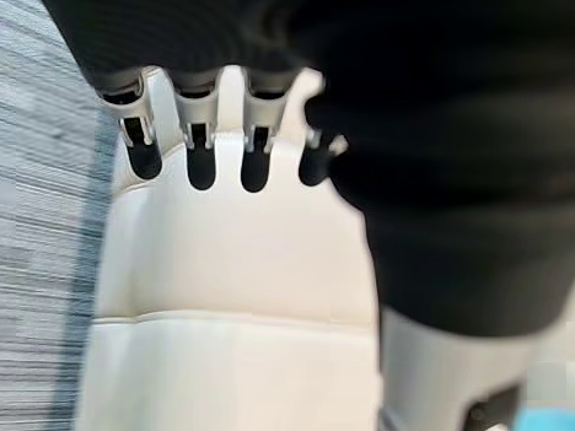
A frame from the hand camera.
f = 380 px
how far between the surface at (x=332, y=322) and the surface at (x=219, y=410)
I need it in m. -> 0.149m
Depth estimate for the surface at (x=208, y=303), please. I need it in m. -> 0.354m
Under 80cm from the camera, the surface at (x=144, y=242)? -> yes
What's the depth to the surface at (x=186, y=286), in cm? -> 36.3cm
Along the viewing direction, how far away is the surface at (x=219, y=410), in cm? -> 32.1cm
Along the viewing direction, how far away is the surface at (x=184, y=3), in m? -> 0.069m
